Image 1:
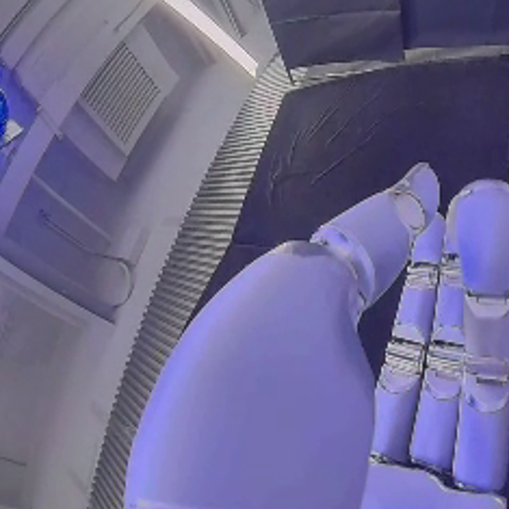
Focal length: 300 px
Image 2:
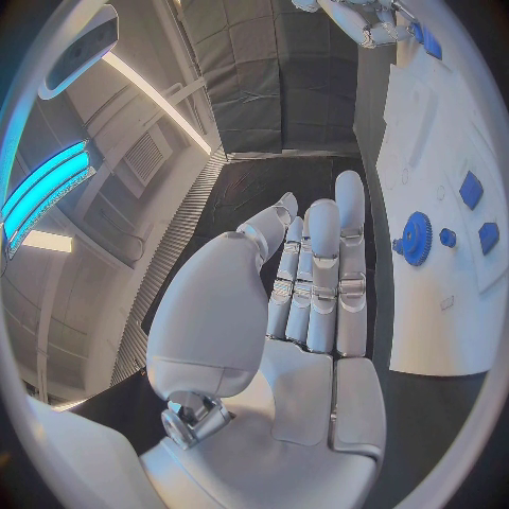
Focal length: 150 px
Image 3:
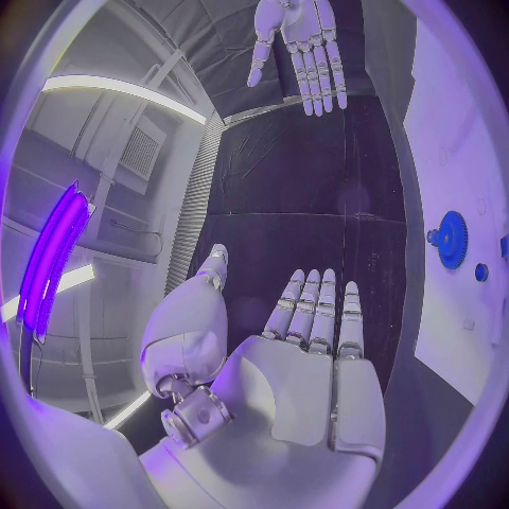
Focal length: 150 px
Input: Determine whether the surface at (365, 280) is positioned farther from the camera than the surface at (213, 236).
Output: no
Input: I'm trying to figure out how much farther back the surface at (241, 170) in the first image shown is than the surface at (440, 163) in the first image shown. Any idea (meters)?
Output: About 0.67 m.
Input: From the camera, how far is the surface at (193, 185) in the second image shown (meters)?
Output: Maybe 1.51 m.
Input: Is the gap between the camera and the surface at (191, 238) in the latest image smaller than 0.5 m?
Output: no
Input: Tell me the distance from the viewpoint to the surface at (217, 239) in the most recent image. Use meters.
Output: Its depth is about 1.02 m.
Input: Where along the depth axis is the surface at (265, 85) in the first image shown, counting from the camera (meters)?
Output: It's roughly 1.74 m from the lens.
